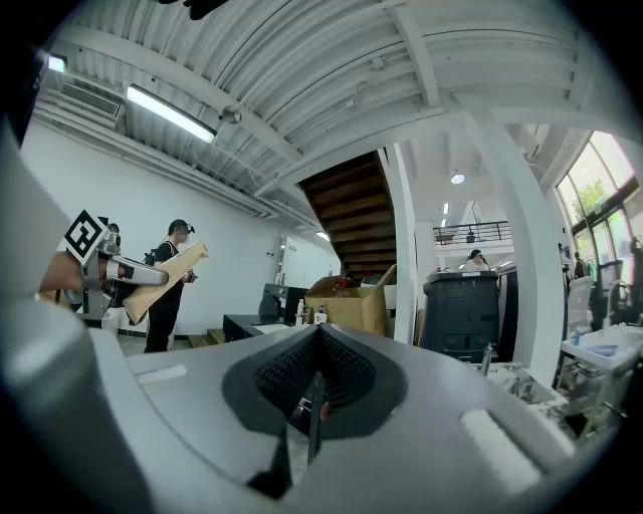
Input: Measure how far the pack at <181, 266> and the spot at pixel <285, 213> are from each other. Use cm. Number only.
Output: 296
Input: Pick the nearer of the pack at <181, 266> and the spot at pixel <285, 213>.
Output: pack at <181, 266>
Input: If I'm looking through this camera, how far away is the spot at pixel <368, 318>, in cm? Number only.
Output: 92
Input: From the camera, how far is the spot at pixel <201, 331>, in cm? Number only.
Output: 201
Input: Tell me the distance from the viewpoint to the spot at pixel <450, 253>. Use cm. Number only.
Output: 468
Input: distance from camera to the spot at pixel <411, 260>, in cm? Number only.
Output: 112
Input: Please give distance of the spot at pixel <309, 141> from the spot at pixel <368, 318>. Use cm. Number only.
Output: 204
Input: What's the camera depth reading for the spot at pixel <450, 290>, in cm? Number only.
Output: 86
